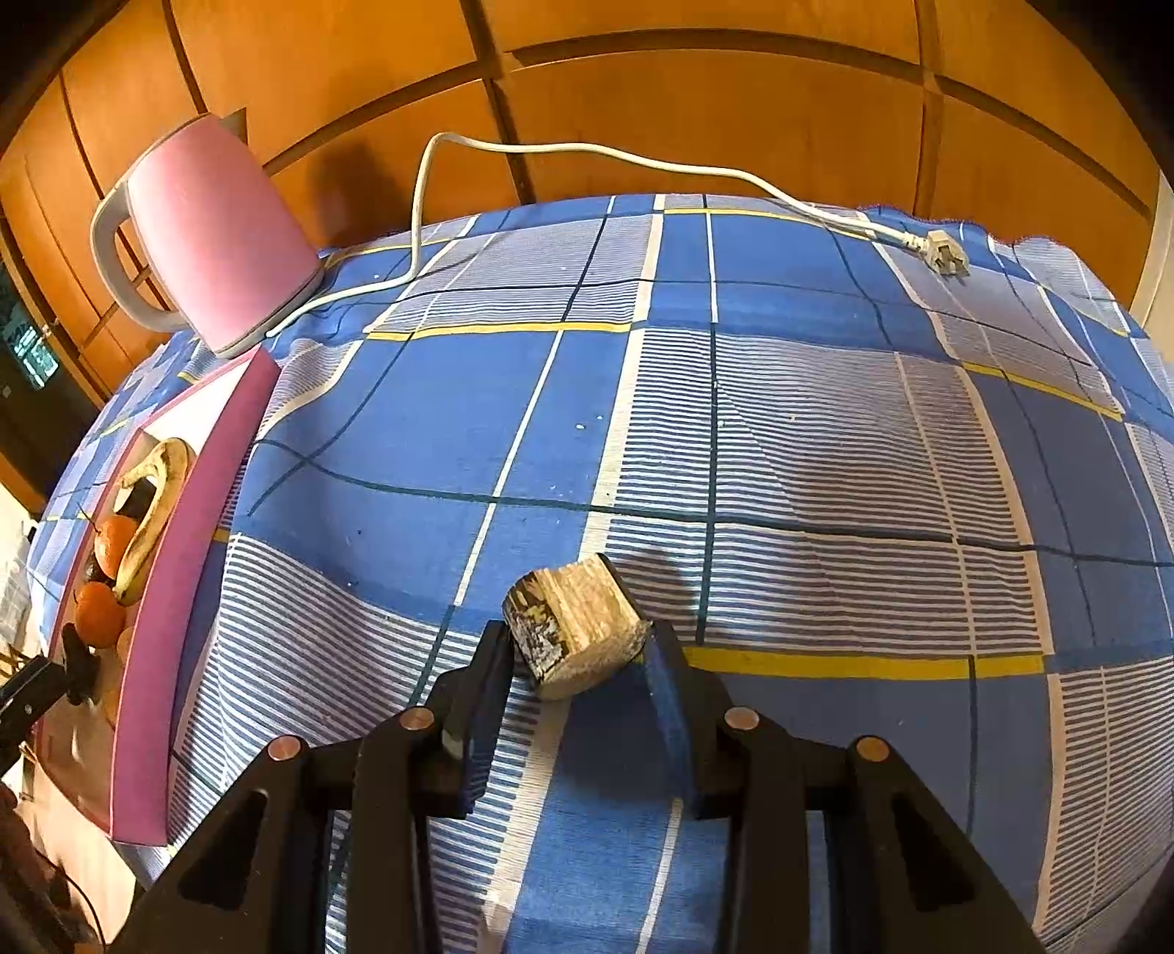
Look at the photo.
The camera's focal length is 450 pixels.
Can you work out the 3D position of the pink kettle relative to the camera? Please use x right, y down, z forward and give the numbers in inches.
[-11.3, -8.3, 9.9]

